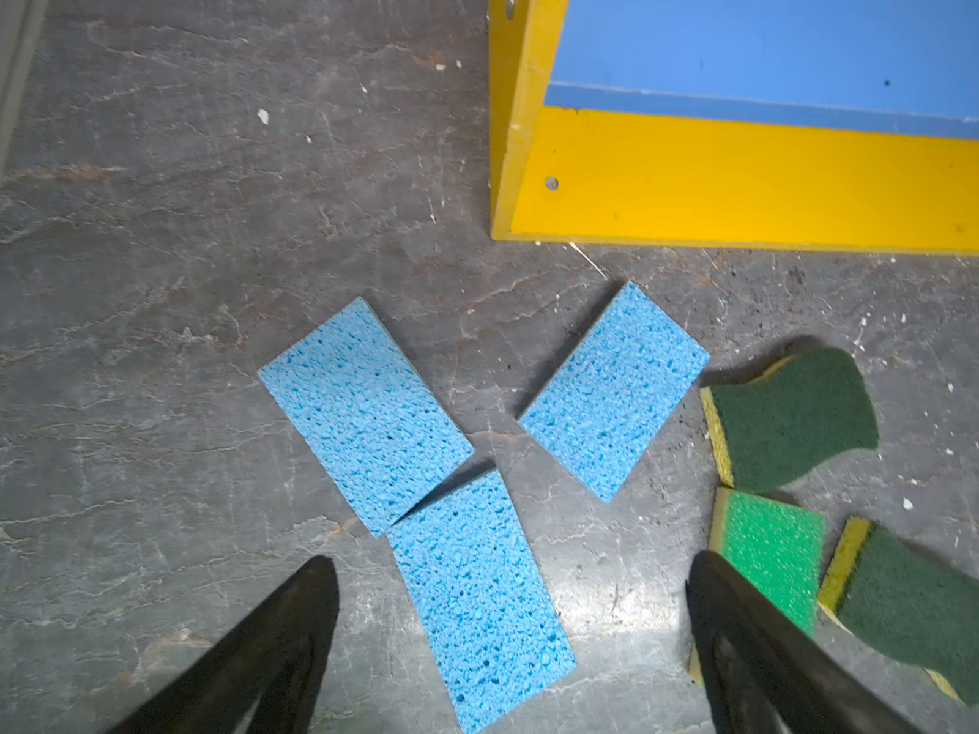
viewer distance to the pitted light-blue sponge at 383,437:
0.253 m
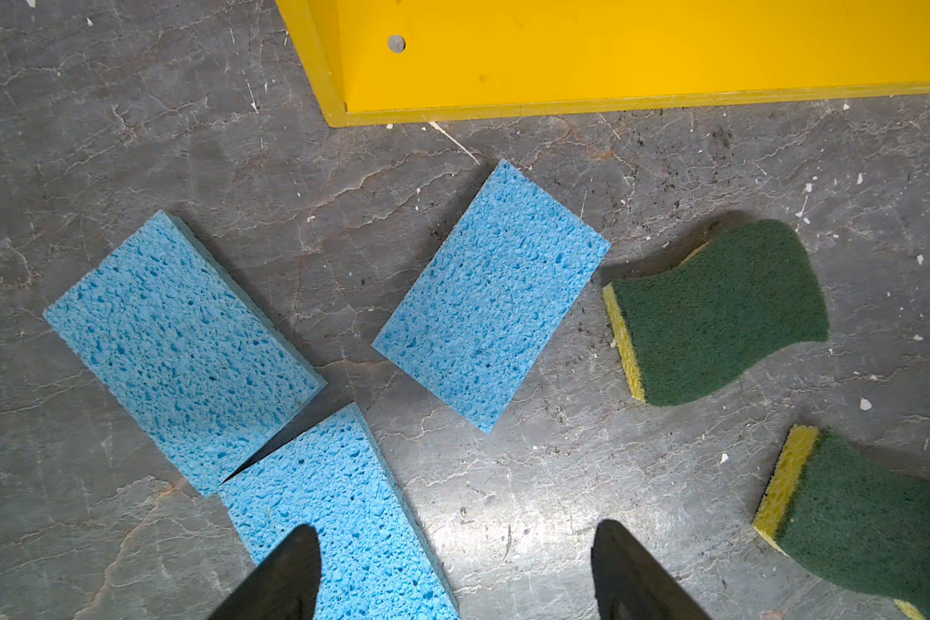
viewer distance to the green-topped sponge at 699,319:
0.209 m
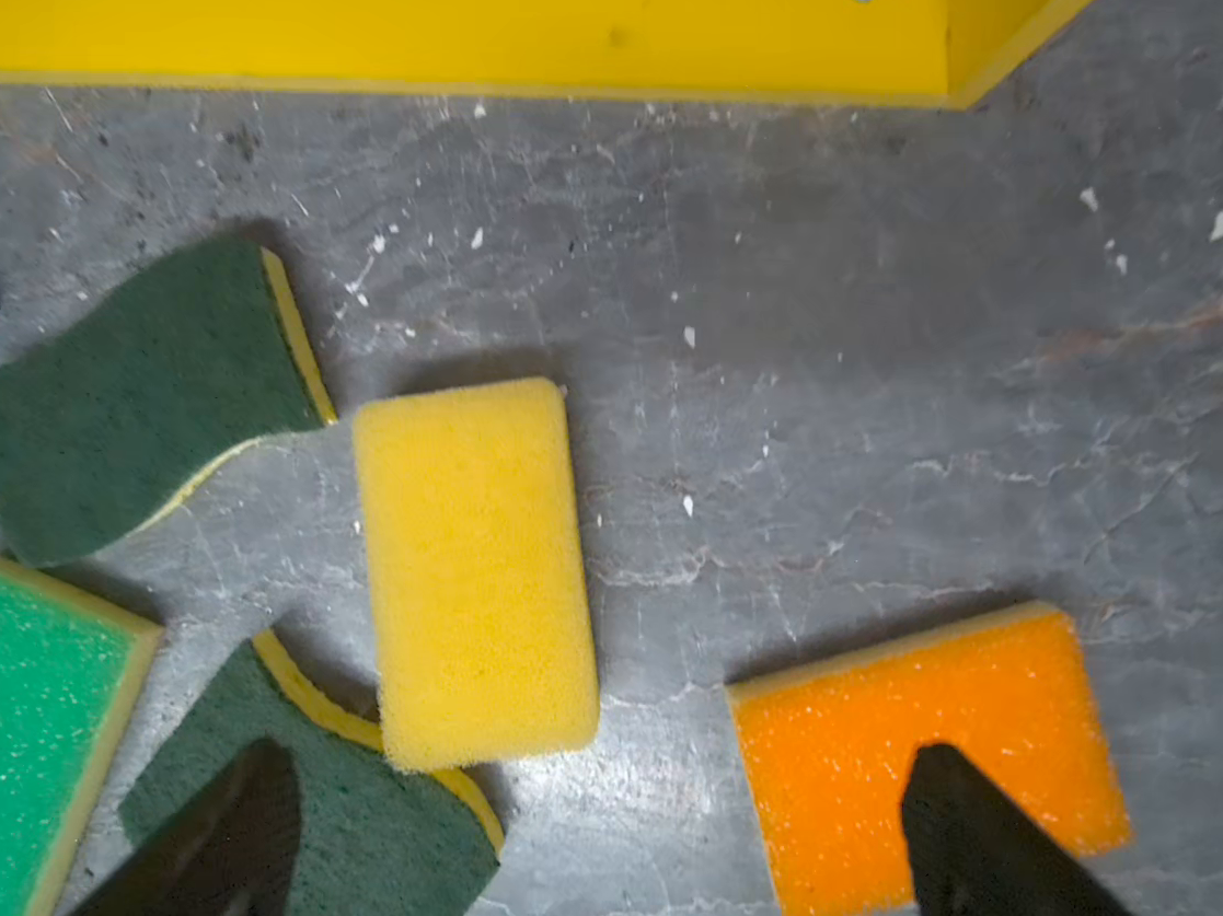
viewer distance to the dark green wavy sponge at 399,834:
0.243 m
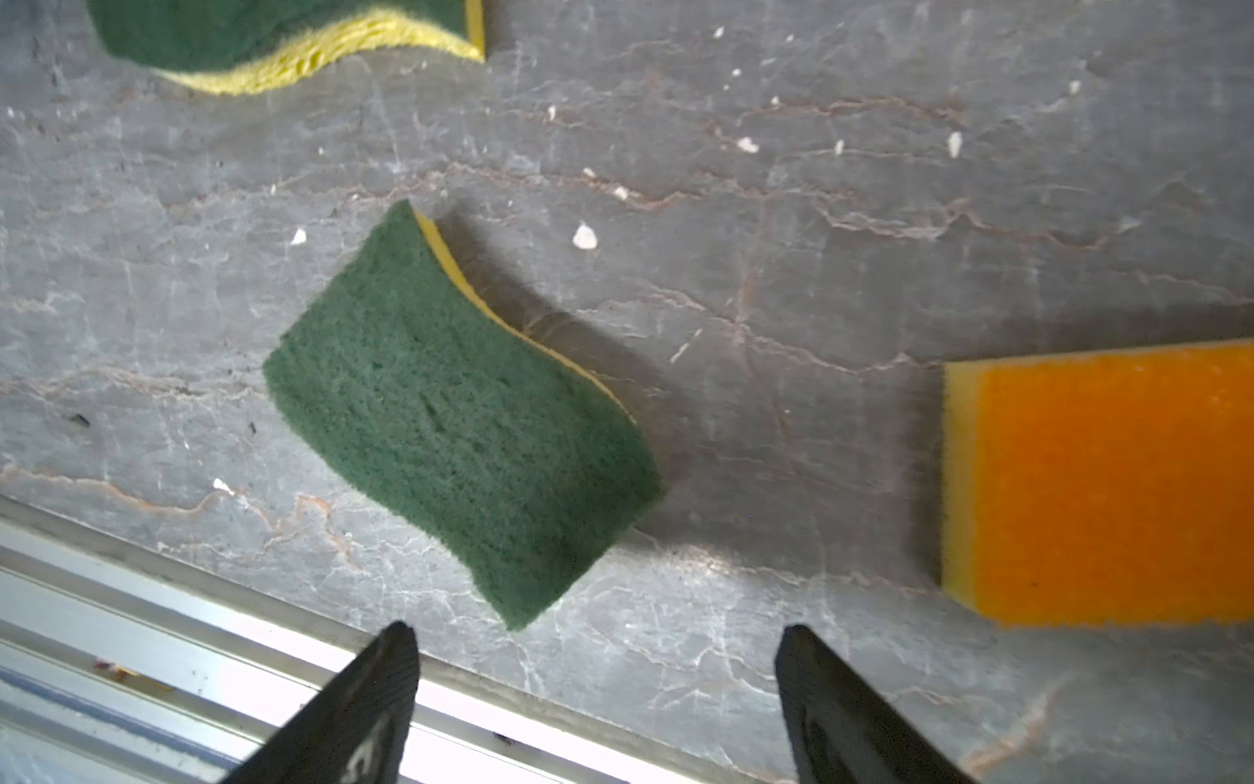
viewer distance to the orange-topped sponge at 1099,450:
0.117 m
